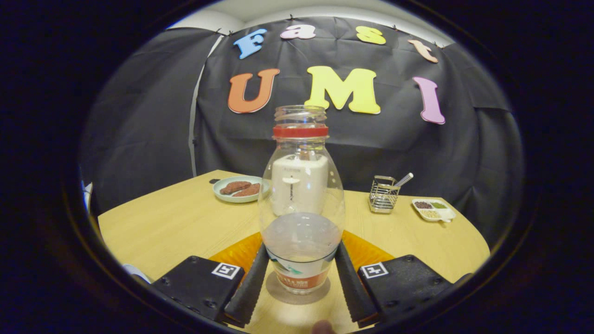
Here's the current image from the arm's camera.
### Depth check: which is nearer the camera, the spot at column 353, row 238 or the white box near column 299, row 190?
the white box near column 299, row 190

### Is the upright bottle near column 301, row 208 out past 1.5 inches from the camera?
yes

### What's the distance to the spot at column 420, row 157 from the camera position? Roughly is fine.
21 inches

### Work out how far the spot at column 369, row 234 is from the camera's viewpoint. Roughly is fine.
12 inches

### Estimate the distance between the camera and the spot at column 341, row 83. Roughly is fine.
23 inches

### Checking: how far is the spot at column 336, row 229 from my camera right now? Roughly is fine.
4 inches

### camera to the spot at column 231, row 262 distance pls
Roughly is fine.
3 inches

